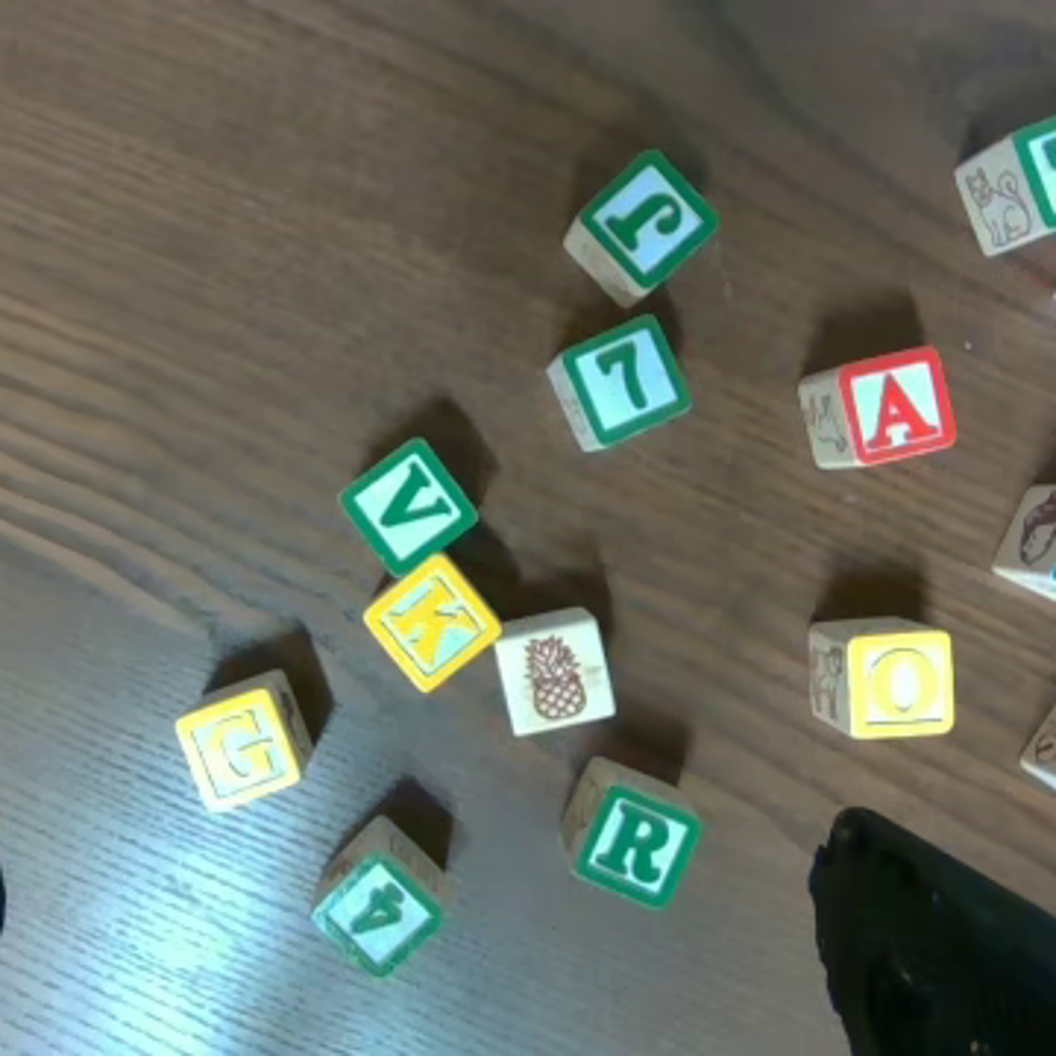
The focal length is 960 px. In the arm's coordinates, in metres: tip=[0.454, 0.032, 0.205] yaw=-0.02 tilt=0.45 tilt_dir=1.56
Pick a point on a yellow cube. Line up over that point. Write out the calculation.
Yellow cube: pixel (435, 626)
Spot straight below the gripper: (398, 640)
Error right in the picture ≈ 0.011 m
Error up in the picture ≈ 0.004 m
Picture right, in the arm's axes = (cos(yaw), sin(yaw)) = (cos(-0.02), sin(-0.02)) = (1.000, -0.020)
Picture up, in the arm's axes = (-sin(yaw), cos(yaw)) = (0.020, 1.000)
Move = error right × picture right + error up × picture up = 0.011 × (1.000, -0.020) + 0.004 × (0.020, 1.000) = (0.011, 0.004) m
Target = tip + move = (0.454, 0.032) + (0.011, 0.004) = (0.465, 0.036) m
Distance to move = √(0.011² + 0.004²) = 0.012 m
Lined up before moving (within 0.02 m)? 0.012 < 0.02, so yes
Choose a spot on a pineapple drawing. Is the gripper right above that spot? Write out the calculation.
Pineapple drawing: pixel (558, 699)
Spot straight below the gripper: (398, 640)
Error right in the picture ≈ 0.046 m
Error up in the picture ≈ -0.017 m
Picture right, in the arm's axes = (cos(yaw), sin(yaw)) = (cos(-0.02), sin(-0.02)) = (1.000, -0.020)
Picture up, in the arm's axes = (-sin(yaw), cos(yaw)) = (0.020, 1.000)
Move = error right × picture right + error up × picture up = 0.046 × (1.000, -0.020) + (-0.017) × (0.020, 1.000) = (0.046, -0.018) m
Target = tip + move = (0.454, 0.032) + (0.046, -0.018) = (0.500, 0.014) m
Distance to move = √(0.046² + (-0.018)²) = 0.049 m
Lined up (within 0.02 m)? 0.049 ≥ 0.02, so no
